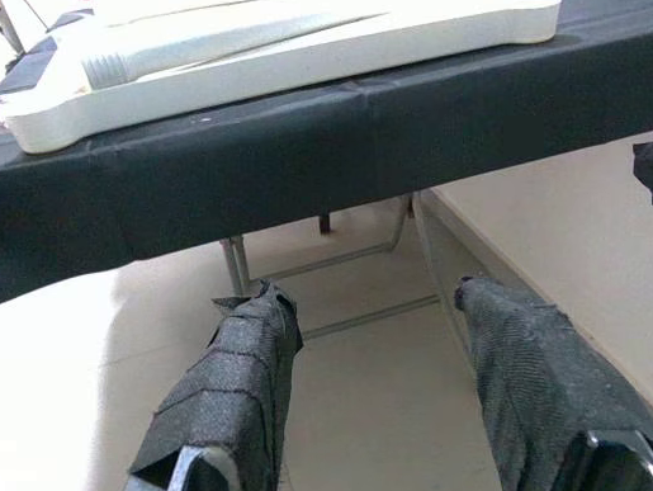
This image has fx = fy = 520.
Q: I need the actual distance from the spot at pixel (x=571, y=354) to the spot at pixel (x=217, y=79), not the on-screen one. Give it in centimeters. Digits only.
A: 44.0
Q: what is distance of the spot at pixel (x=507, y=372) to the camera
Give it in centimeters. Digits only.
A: 7.9
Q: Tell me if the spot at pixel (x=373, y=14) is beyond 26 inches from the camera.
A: no
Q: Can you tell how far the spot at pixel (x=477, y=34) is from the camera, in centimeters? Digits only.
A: 49.3
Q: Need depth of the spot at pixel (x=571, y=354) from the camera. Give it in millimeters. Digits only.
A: 69
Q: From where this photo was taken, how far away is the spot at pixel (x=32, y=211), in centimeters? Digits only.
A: 42.9
